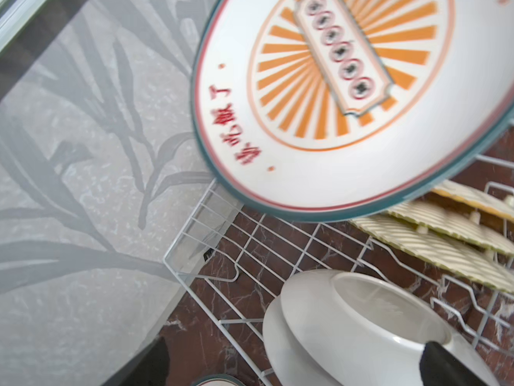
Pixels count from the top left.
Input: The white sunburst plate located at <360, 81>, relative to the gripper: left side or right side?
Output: right
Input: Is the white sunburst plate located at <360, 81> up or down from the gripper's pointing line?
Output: up
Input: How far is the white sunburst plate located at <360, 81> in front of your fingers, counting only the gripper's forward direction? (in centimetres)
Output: 9.9 cm
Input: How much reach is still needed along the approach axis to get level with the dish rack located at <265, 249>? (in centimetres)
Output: 32.5 cm
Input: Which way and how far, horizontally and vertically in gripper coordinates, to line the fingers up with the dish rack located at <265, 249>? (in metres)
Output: left by 0.051 m / down by 0.184 m
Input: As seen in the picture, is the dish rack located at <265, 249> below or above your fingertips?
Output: above
